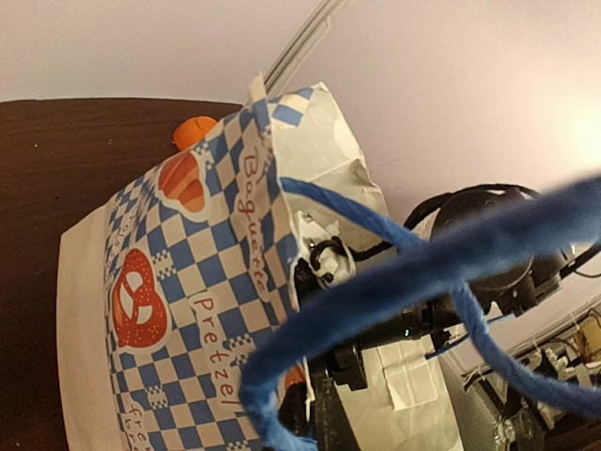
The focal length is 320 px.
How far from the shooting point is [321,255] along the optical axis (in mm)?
179

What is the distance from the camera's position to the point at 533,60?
507 millimetres

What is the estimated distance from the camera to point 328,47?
0.77 m

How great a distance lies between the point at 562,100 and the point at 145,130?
0.89 m

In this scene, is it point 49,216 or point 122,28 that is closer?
point 49,216

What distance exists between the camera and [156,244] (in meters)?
0.14

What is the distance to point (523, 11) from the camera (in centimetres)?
48.0

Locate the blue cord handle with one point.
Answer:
[451, 264]

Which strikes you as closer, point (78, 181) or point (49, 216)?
point (49, 216)

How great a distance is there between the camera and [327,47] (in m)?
0.77

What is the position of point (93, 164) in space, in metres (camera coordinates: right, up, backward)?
(-0.356, 0.115, -0.429)

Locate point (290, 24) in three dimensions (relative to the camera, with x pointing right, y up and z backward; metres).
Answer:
(-0.051, 0.566, -0.724)

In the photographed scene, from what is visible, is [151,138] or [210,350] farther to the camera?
[151,138]

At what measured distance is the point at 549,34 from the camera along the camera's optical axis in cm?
46.5

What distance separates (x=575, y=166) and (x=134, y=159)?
2.945 feet

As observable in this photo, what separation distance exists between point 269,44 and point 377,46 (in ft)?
0.94

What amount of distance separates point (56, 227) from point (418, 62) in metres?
0.80

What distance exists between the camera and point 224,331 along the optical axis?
0.12 m
